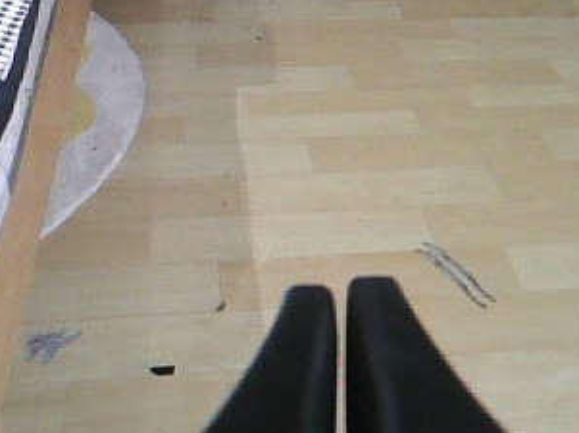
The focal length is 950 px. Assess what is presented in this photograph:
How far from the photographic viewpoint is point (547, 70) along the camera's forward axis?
7.292 feet

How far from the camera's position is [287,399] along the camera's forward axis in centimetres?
9.1

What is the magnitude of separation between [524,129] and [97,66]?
3.122ft

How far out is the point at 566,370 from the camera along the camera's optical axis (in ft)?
4.708

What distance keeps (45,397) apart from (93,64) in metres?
0.980

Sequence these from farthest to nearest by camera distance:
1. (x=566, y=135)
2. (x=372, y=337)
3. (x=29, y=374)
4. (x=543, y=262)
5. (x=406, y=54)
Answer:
(x=406, y=54) > (x=566, y=135) > (x=543, y=262) > (x=29, y=374) > (x=372, y=337)

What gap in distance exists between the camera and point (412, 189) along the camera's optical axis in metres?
1.802

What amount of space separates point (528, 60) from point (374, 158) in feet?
2.000

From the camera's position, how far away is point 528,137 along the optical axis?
196.6 centimetres

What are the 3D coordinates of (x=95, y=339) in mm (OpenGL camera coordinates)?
(-286, -180, -1462)

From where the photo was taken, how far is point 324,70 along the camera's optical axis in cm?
219.2

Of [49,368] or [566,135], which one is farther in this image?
[566,135]

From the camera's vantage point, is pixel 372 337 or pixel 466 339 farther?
pixel 466 339

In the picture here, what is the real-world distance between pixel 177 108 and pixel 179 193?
1.030ft

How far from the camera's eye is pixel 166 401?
4.486 ft

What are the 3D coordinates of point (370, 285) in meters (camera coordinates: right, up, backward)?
(0.010, -0.009, -0.124)

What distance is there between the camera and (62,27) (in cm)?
149.8

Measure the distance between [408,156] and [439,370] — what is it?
1.820 metres

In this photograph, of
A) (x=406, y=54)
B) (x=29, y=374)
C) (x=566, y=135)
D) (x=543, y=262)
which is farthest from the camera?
(x=406, y=54)

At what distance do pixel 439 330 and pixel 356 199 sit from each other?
36.0 centimetres

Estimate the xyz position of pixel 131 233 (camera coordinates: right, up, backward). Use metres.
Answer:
(-0.270, -0.029, -1.671)

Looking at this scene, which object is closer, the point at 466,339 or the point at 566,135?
the point at 466,339

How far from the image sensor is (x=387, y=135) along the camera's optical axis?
1.960 m
